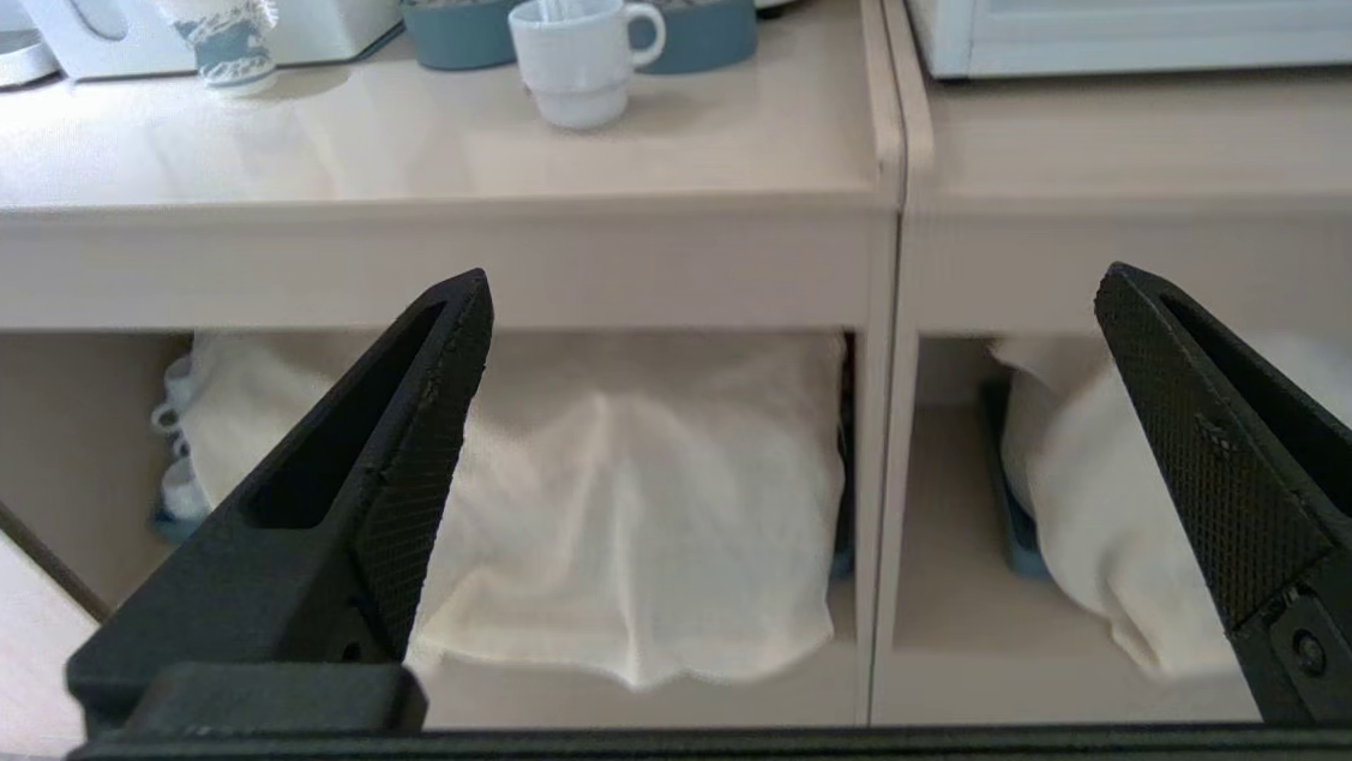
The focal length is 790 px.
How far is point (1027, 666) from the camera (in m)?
0.73
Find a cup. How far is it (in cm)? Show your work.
Location: (580, 60)
Edges: (521, 73), (665, 41)
Size in pixels = sqrt((665 - 521)**2 + (73 - 41)**2) = 148 px
Real size ~ 9.9 cm
Distance = focal length * real size / size in pixels = 790 * 9.9 / 148 = 52.8 cm
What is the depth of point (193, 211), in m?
0.49
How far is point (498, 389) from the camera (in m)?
0.77
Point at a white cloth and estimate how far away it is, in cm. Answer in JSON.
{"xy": [632, 552], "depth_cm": 75.1}
